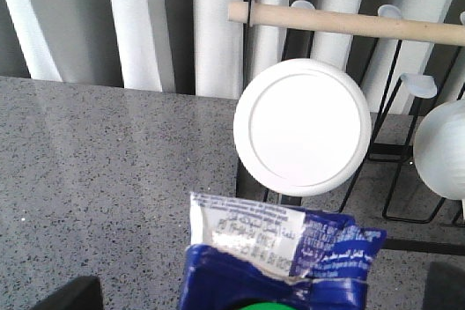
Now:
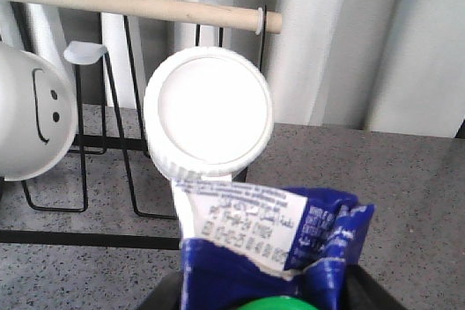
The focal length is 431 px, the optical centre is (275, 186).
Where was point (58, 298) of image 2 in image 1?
hidden
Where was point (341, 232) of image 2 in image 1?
moved
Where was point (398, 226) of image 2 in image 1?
out of view
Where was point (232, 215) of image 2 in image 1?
moved
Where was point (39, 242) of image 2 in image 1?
hidden
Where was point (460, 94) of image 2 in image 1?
out of view
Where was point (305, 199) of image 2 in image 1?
moved
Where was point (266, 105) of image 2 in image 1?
out of view
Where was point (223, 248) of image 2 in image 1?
moved
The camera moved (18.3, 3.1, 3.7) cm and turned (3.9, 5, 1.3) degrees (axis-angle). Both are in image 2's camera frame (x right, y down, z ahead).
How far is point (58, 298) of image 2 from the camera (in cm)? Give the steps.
In image 1: hidden, so can't triangulate
Estimated depth ≈ 31.4 cm
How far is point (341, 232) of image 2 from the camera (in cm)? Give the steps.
In image 1: it moved, so can't triangulate
Estimated depth ≈ 10.7 cm
